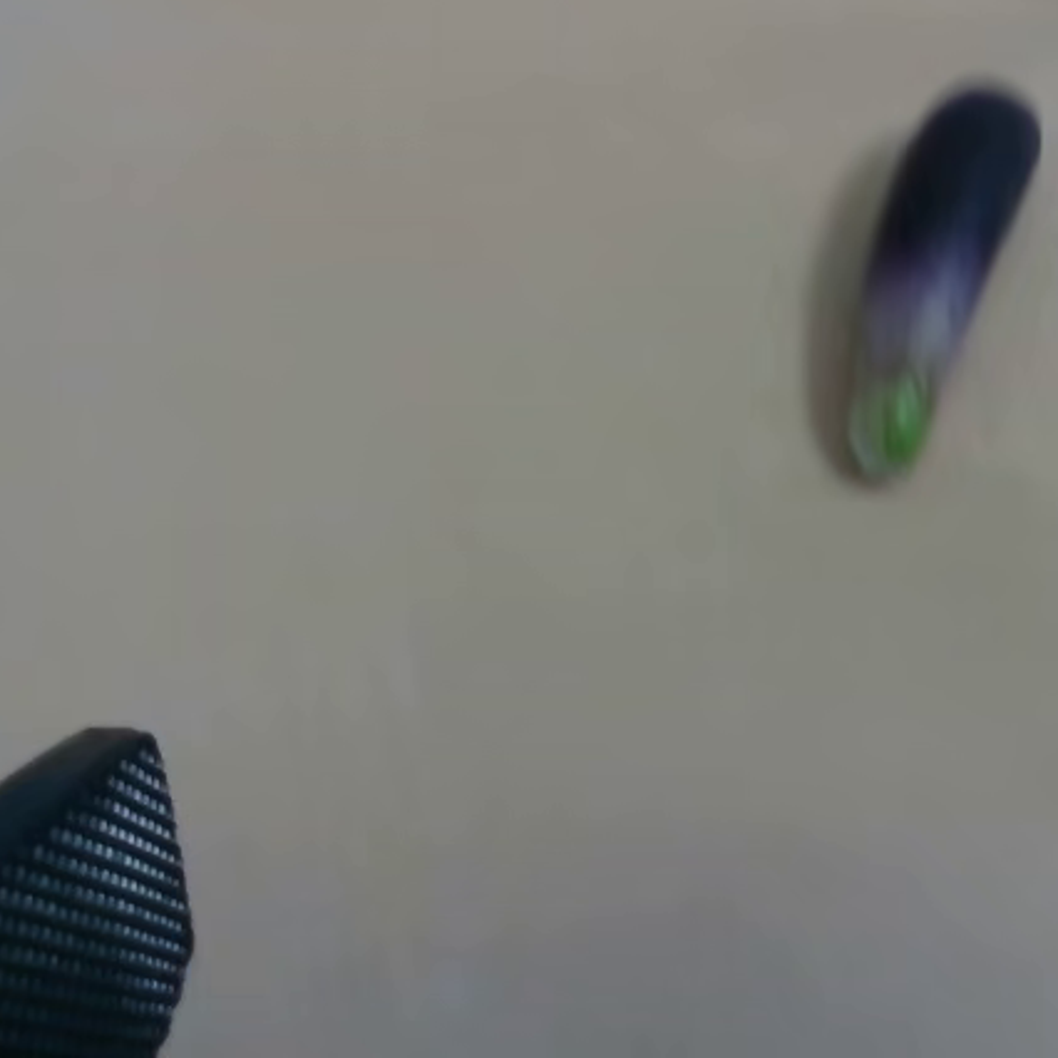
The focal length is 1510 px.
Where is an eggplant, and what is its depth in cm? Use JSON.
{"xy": [964, 170], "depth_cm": 45.3}
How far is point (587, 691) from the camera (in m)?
0.394
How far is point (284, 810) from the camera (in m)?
0.374
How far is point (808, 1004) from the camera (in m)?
0.352
